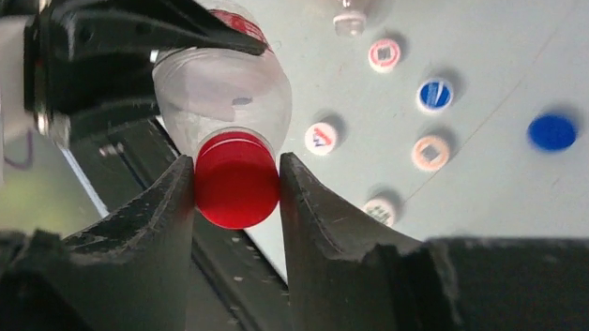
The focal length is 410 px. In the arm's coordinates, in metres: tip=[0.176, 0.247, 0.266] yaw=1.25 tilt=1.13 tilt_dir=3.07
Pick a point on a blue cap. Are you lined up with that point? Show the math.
Blue cap: at (551, 129)
Going straight down, the gripper lands at: (236, 160)
Gap right in the image ≈ 0.142 m
Gap up in the image ≈ 0.031 m
Image right, in the arm's axes = (cos(yaw), sin(yaw)) = (cos(1.25), sin(1.25)) = (0.315, 0.949)
Image up, in the arm's axes = (-sin(yaw), cos(yaw)) = (-0.949, 0.315)
Move = gap right × image right + gap up × image up = 0.142 × (0.315, 0.949) + 0.031 × (-0.949, 0.315) = (0.015, 0.145) m
New position = tip + move = (0.176, 0.247) + (0.015, 0.145) = (0.191, 0.392) m
Length of the move = √(0.015² + 0.145²) = 0.146 m
Lined up (within 0.02 m)? 0.146 ≥ 0.02, so no
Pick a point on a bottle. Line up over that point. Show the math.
Bottle: at (222, 88)
Going straight down, the gripper lands at: (236, 160)
Gap right in the image ≈ -0.029 m
Gap up in the image ≈ 0.039 m
Image right, in the arm's axes = (cos(yaw), sin(yaw)) = (cos(1.25), sin(1.25)) = (0.315, 0.949)
Image up, in the arm's axes = (-sin(yaw), cos(yaw)) = (-0.949, 0.315)
Move = gap right × image right + gap up × image up = -0.029 × (0.315, 0.949) + 0.039 × (-0.949, 0.315) = (-0.046, -0.015) m
New position = tip + move = (0.176, 0.247) + (-0.046, -0.015) = (0.130, 0.232) m
Length of the move = √((-0.046)² + (-0.015)²) = 0.048 m
Lined up before moving (within 0.02 m)? 0.048 ≥ 0.02, so no
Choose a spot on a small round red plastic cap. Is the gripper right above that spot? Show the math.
Small round red plastic cap: at (236, 177)
Going straight down, the gripper lands at: (236, 160)
Gap right in the image ≈ 0.005 m
Gap up in the image ≈ -0.007 m
Image right, in the arm's axes = (cos(yaw), sin(yaw)) = (cos(1.25), sin(1.25)) = (0.315, 0.949)
Image up, in the arm's axes = (-sin(yaw), cos(yaw)) = (-0.949, 0.315)
Move = gap right × image right + gap up × image up = 0.005 × (0.315, 0.949) + (-0.007) × (-0.949, 0.315) = (0.008, 0.003) m
New position = tip + move = (0.176, 0.247) + (0.008, 0.003) = (0.184, 0.250) m
Length of the move = √(0.008² + 0.003²) = 0.009 m
Lined up (within 0.02 m)? 0.009 < 0.02, so yes
